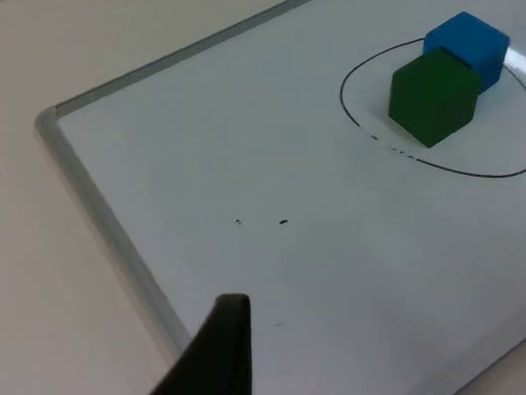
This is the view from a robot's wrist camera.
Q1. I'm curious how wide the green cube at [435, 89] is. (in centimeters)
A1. About 7.3 cm, judging by the image.

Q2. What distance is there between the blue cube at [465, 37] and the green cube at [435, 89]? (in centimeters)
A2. My estimate is 6.7 cm.

